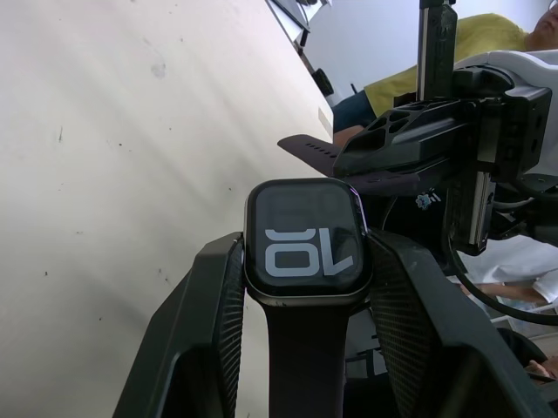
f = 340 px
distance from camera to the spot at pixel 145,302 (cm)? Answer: 13.2 centimeters
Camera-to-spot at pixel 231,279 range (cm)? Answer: 7.7 centimeters
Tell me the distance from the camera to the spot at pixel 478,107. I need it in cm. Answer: 13.7 centimeters
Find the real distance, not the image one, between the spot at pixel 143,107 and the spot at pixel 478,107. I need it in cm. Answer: 15.7 centimeters
